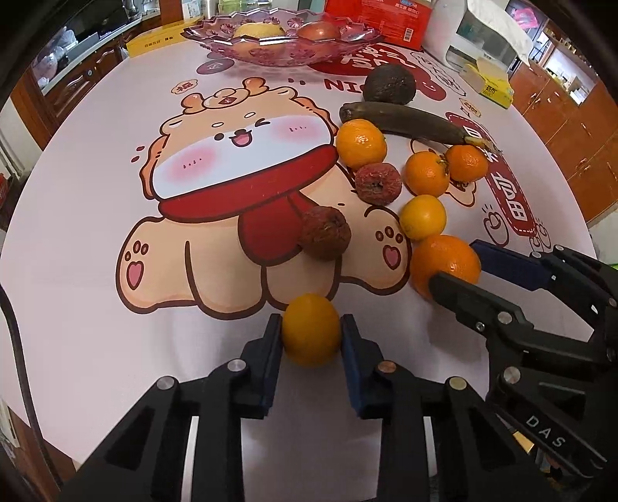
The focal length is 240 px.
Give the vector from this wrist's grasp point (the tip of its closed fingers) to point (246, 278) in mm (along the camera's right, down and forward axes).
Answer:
(-36, -25, 6)

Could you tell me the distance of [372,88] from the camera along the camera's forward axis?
0.616 ft

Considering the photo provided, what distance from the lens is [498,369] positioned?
0.186 ft

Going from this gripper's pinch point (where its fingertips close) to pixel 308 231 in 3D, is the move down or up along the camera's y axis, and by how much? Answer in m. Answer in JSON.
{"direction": "up", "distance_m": 0.051}

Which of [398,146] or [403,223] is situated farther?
[398,146]

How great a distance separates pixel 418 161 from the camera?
0.511 ft

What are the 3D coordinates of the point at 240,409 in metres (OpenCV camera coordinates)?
(-0.022, 0.048, 0.065)

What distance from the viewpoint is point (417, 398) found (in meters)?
0.06

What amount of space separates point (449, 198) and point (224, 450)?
0.756ft

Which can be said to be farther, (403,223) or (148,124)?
(148,124)

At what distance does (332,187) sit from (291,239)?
0.174 feet

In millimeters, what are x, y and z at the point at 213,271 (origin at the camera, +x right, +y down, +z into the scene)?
(-57, 6, 135)

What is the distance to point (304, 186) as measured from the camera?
0.541ft

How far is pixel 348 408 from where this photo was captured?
117 mm

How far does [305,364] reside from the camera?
10.5 cm

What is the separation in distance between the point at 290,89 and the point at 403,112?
0.13 meters

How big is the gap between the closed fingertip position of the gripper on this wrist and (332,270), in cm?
3.6

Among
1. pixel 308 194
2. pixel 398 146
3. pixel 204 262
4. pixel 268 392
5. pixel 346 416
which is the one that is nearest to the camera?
pixel 268 392

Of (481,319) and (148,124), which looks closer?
(481,319)

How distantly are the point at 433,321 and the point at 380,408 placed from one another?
0.10 m

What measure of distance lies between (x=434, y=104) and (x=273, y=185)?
29.4cm

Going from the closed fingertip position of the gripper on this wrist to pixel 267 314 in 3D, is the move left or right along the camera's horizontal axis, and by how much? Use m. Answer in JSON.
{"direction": "left", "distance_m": 0.022}

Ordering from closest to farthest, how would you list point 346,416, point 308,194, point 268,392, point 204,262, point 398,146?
point 268,392 < point 346,416 < point 204,262 < point 308,194 < point 398,146

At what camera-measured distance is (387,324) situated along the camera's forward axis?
0.14m

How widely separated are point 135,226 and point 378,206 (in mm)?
180

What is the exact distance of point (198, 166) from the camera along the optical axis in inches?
6.38

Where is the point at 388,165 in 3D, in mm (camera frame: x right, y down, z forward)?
(55, -66, 147)
